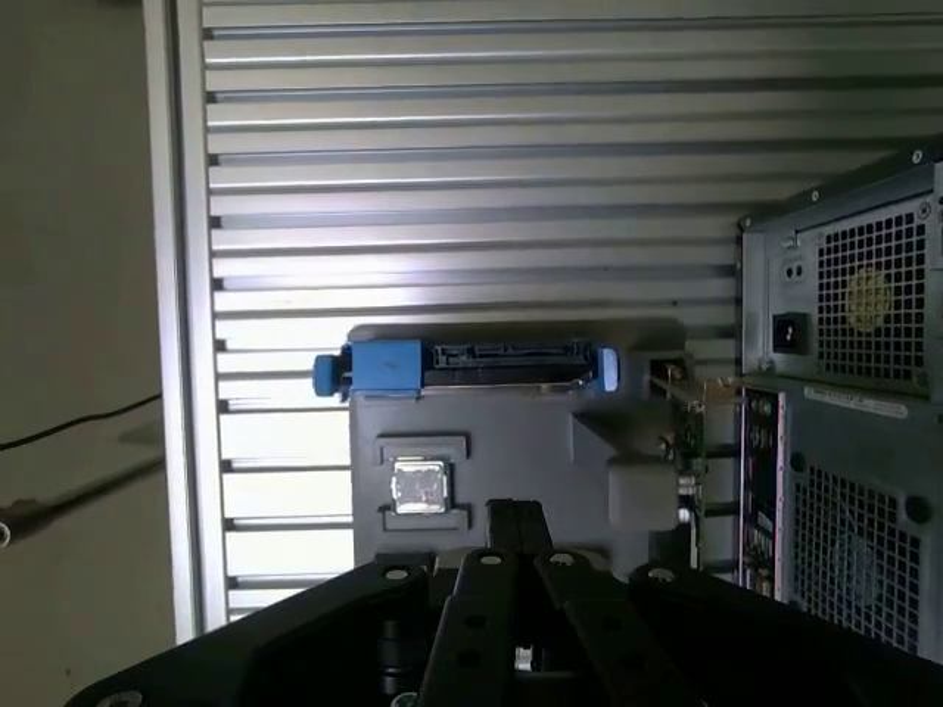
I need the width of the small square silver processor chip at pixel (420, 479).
About 0.034 m.
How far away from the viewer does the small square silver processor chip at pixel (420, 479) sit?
About 0.363 m.
